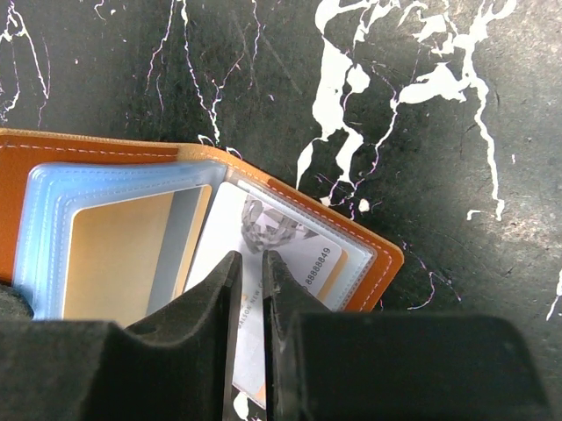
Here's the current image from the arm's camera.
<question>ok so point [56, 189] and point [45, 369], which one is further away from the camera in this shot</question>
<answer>Point [56, 189]</answer>
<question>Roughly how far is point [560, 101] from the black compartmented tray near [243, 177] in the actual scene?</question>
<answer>No black compartmented tray in view</answer>
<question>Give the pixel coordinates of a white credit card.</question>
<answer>[293, 254]</answer>
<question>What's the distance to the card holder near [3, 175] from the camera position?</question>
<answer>About 3.8 inches</answer>
